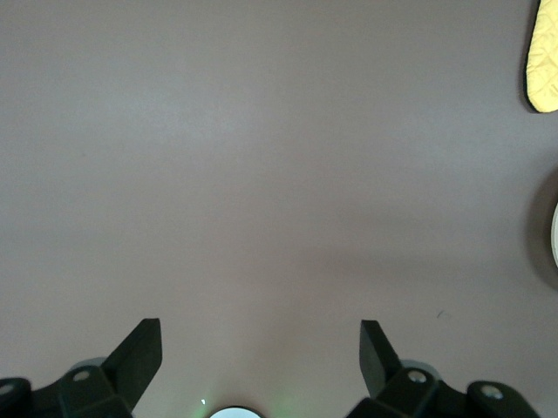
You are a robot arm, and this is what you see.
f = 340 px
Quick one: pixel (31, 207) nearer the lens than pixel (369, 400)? No.
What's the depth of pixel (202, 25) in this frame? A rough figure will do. 59 centimeters.
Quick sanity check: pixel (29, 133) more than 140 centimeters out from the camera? No.
